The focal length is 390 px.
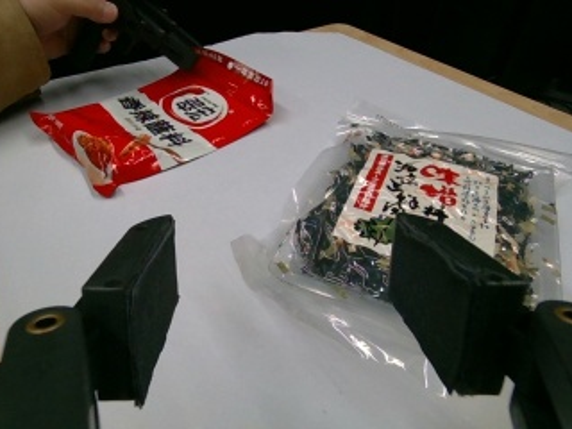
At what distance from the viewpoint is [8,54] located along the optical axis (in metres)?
0.352

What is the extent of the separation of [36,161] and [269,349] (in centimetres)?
28.4

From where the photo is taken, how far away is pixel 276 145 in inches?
14.55

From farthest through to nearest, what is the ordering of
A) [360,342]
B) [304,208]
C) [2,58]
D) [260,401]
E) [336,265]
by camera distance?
1. [2,58]
2. [304,208]
3. [336,265]
4. [360,342]
5. [260,401]

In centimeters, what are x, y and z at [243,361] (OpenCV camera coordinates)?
(-2.4, 8.2, 21.4)

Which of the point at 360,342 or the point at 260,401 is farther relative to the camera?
the point at 360,342

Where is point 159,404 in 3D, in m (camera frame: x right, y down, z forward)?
(-0.065, 0.098, 0.194)

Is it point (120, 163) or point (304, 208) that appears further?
point (120, 163)

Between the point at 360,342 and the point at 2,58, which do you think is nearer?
the point at 360,342

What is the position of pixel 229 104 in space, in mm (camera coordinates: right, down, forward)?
(-61, -119, 416)

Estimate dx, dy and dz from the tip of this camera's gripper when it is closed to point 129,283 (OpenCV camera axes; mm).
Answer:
(-26, 6, -47)

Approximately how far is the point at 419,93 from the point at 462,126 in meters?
0.073

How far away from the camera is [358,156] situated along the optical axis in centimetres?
33.4

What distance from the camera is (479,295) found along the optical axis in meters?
0.072

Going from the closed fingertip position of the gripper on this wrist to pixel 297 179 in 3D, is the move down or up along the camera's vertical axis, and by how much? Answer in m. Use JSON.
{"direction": "up", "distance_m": 0.036}

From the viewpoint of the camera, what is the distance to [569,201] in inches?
12.75

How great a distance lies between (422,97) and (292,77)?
0.498ft

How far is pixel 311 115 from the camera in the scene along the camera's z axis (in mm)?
413

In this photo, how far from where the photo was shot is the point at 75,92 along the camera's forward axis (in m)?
0.437

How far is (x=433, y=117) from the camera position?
413 millimetres

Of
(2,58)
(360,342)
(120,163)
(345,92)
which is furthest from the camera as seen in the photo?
(345,92)

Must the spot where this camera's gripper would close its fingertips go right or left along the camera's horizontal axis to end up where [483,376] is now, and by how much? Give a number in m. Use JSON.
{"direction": "right", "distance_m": 0.038}

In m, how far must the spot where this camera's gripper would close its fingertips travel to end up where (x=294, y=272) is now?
0.137

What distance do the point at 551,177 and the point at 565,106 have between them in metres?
1.900

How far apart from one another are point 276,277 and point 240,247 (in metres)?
0.036

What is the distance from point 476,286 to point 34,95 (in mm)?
502

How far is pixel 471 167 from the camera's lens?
32.7 centimetres
